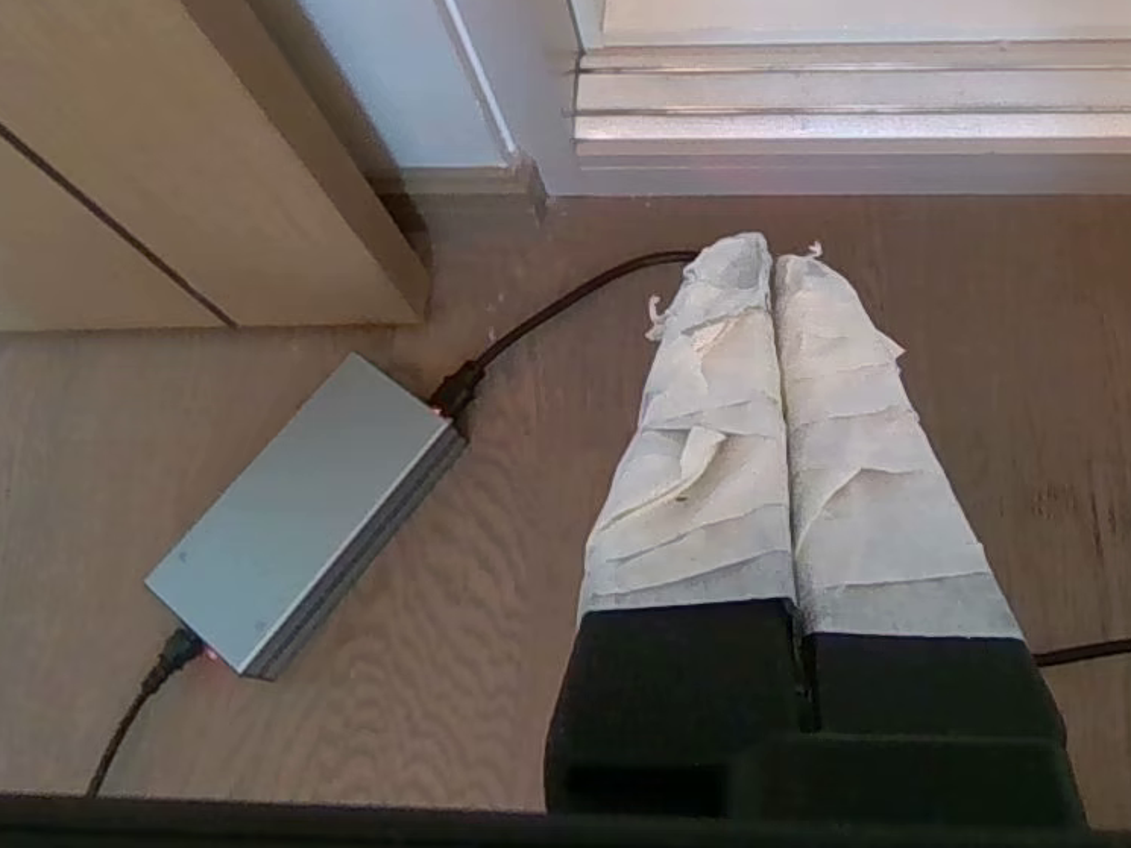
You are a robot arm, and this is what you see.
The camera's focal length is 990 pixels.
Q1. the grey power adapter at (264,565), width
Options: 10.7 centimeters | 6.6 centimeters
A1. 10.7 centimeters

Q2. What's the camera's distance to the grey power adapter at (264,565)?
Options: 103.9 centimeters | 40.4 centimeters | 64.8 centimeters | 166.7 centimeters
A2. 64.8 centimeters

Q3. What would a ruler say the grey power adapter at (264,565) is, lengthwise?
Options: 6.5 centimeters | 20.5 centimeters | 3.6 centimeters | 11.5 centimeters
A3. 20.5 centimeters

